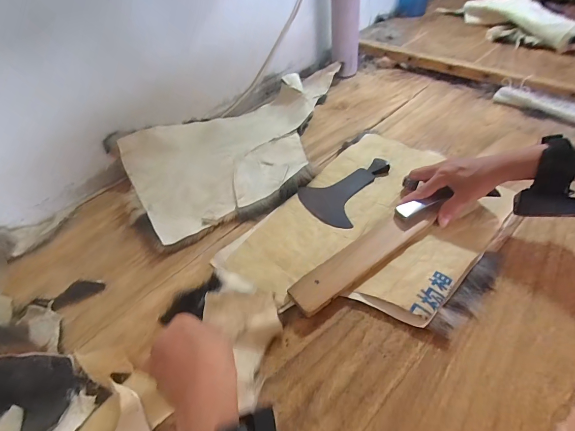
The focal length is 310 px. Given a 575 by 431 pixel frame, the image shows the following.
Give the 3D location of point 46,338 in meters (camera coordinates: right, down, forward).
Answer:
(-0.303, 0.155, 0.393)

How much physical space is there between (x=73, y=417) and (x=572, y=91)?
3.082ft

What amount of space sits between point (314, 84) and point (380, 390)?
67.4 cm

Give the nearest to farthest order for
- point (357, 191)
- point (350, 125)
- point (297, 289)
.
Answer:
1. point (297, 289)
2. point (357, 191)
3. point (350, 125)

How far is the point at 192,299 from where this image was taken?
15.81 inches

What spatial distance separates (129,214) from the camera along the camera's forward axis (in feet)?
1.72

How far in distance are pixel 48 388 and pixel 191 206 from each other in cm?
29.1

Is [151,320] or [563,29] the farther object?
[563,29]

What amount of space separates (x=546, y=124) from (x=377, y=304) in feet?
1.70

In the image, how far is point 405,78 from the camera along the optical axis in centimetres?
79.7

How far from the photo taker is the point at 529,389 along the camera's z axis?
12.08 inches

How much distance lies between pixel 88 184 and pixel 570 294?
74.1cm

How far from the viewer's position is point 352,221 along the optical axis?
0.47 meters

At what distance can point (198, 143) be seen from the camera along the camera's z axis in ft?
2.10

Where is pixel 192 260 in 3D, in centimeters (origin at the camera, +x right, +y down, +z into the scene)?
(-14.2, 6.7, 46.9)

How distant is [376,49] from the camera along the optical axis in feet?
2.83

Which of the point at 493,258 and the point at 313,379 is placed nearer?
the point at 313,379

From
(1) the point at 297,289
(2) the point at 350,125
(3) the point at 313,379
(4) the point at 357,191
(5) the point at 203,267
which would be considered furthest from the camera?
(2) the point at 350,125

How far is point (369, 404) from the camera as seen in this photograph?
313 mm

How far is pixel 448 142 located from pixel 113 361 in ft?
2.07

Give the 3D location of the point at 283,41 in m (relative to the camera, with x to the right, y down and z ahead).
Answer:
(-0.010, -0.422, 0.761)

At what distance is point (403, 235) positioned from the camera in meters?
0.43

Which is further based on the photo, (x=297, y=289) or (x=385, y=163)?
(x=385, y=163)
